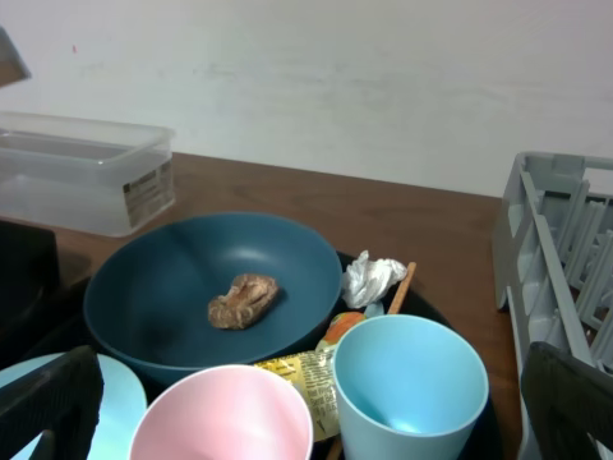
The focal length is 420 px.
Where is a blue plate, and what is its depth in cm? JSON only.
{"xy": [175, 268], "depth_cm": 39.8}
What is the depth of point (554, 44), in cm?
47.8
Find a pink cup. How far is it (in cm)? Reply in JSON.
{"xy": [231, 413], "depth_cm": 21.2}
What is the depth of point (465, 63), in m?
0.519
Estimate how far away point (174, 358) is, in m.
0.314
